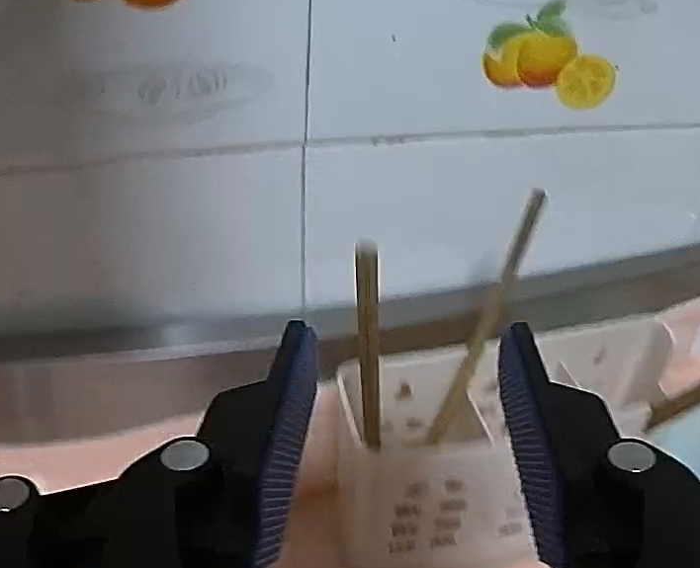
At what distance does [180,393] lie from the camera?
359 mm

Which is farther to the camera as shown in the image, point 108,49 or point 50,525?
point 108,49

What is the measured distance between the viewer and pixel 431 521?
296 mm

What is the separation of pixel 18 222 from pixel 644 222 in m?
0.428

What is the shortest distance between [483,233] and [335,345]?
120 mm

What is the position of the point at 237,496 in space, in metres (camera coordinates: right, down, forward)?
(-0.016, 0.031, 0.083)

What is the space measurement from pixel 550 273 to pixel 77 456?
0.347m

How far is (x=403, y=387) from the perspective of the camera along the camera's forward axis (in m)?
0.315

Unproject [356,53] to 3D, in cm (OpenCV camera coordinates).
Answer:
(0.2, -11.7, 29.7)

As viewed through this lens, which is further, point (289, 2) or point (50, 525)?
point (289, 2)

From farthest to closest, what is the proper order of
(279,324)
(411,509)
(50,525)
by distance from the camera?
(279,324) → (411,509) → (50,525)

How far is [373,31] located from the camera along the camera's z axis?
291 mm

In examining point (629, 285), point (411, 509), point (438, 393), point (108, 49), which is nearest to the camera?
point (108, 49)

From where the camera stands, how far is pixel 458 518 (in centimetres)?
29.8

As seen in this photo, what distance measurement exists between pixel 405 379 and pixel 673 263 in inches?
10.65

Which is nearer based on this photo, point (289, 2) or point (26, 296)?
point (289, 2)

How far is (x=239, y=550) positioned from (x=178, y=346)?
0.930ft

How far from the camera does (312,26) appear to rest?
0.282m

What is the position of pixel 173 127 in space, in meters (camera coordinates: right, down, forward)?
(-0.091, -0.077, 0.295)

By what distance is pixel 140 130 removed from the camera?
11.42 inches

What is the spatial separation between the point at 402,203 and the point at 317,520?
21.1cm

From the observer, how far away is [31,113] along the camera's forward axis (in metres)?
0.268

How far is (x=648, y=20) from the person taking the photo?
328mm
